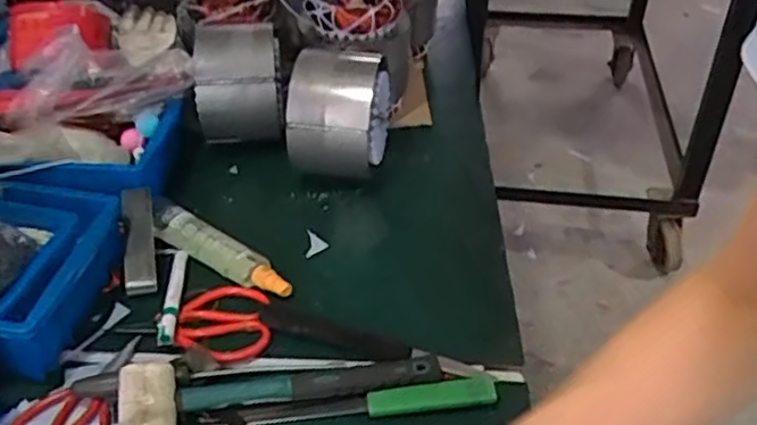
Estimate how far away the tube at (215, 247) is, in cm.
81.1
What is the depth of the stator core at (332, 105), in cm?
92.6
